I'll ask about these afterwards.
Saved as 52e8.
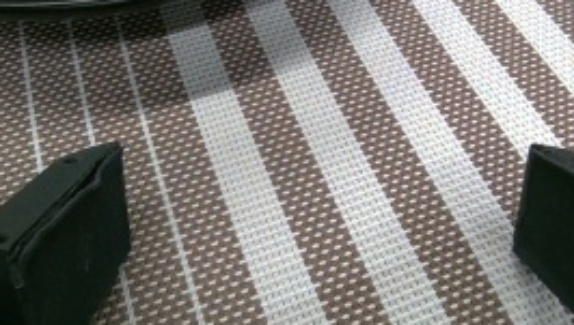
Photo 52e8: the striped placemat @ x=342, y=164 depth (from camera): 11 cm
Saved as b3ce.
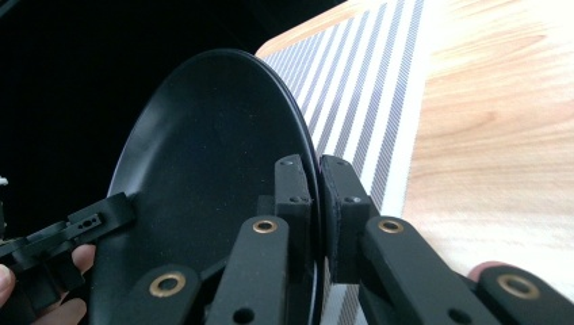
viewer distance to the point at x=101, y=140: 97 cm
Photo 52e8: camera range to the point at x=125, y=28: 13 cm
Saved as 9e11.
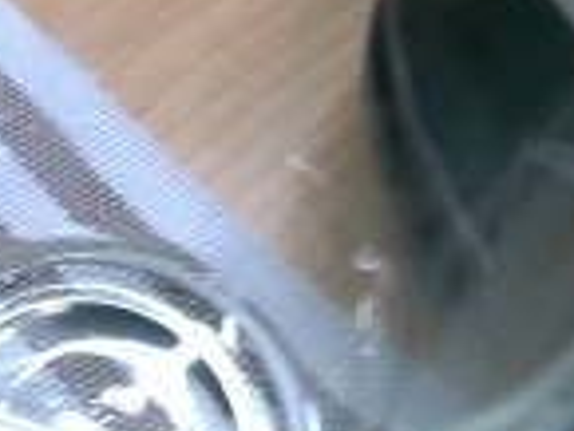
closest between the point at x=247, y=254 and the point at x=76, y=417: the point at x=76, y=417
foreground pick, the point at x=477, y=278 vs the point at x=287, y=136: the point at x=477, y=278
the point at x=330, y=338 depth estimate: 14 cm
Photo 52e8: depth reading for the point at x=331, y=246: 10 cm
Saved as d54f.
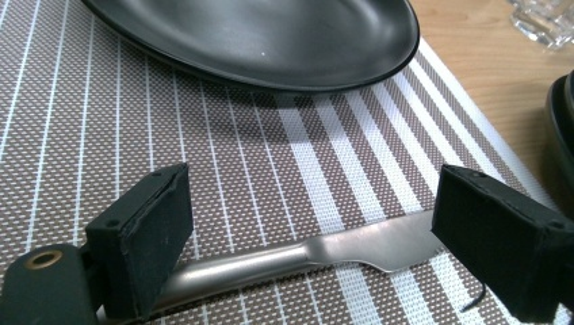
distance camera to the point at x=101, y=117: 13 cm
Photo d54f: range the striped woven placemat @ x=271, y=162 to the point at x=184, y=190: 6 cm
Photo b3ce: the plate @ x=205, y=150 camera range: 18 cm
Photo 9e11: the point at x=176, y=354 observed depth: 13 cm
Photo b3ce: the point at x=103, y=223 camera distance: 21 cm
